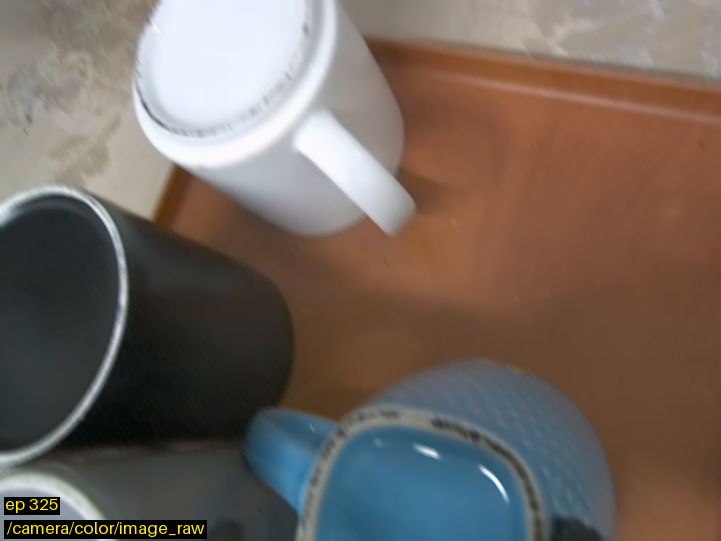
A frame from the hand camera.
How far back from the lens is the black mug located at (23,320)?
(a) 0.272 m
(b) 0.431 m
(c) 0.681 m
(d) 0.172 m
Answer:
d
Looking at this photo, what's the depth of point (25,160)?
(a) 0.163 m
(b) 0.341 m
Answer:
b
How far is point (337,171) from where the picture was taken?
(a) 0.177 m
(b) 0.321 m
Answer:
a
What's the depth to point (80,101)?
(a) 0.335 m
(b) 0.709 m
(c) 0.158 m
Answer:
a
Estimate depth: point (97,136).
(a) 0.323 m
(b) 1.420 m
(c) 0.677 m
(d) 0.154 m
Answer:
a
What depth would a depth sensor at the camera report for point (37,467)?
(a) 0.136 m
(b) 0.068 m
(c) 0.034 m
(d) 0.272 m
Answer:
a
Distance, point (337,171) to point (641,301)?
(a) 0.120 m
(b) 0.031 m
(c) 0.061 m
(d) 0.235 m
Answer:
a
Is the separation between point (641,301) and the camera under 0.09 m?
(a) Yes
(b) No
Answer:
b
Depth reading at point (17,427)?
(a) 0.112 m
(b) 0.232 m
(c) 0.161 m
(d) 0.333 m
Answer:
c
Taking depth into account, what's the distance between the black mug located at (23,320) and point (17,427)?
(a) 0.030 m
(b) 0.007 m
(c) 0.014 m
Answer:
a
